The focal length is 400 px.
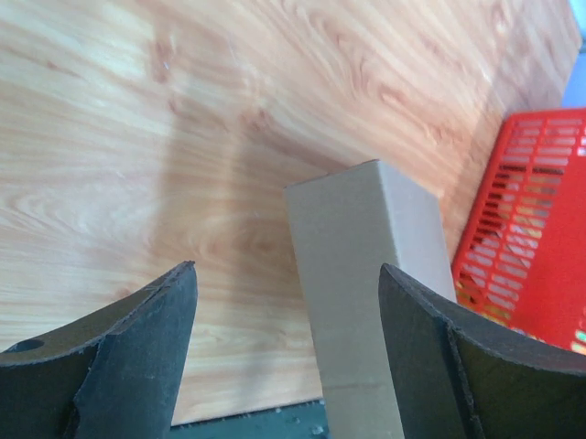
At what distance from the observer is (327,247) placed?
0.774ft

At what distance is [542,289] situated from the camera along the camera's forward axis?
526 mm

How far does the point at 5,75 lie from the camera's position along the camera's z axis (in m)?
0.211

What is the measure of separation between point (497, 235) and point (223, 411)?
1.505ft

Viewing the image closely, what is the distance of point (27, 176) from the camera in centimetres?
22.8

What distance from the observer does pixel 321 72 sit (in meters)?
0.359

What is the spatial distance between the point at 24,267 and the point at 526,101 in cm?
75.6

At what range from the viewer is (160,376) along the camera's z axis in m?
0.106

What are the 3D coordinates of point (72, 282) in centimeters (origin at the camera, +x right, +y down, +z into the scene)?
(-14.5, 4.1, 25.8)

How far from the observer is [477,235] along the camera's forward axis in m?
0.614

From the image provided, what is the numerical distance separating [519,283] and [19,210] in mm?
583

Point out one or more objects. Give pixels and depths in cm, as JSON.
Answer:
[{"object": "box", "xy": [363, 265], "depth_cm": 22.8}]

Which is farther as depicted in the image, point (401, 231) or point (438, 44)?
point (438, 44)

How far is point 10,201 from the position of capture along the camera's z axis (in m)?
0.225

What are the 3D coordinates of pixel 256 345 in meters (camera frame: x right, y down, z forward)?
(-0.036, 0.124, 0.387)

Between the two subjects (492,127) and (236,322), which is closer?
(236,322)

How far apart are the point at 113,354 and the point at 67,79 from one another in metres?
0.211

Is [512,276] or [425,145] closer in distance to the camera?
[425,145]
